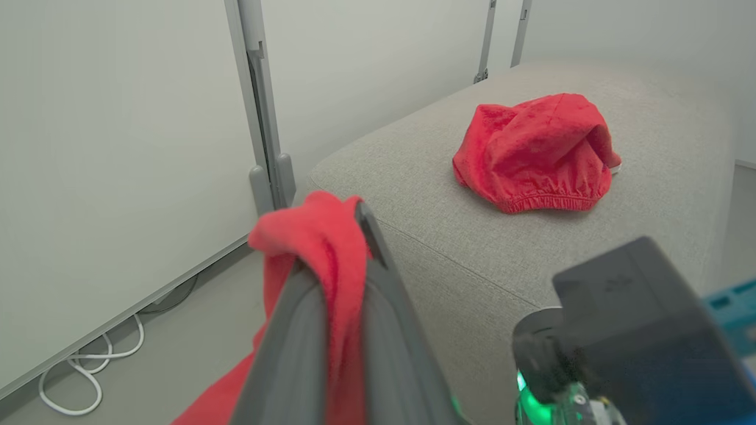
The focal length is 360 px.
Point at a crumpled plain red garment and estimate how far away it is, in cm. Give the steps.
Pixel: (537, 149)
Edges: (534, 99), (538, 209)
Size in pixels = sqrt((538 - 534)^2 + (209 - 99)^2) = 110 px
Physical size: about 12.9 cm
Distance from the camera = focal length * physical size / size in pixels = 360 * 12.9 / 110 = 42.2 cm
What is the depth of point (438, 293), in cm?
41.9
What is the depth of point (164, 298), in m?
0.807
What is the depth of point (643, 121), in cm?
63.5
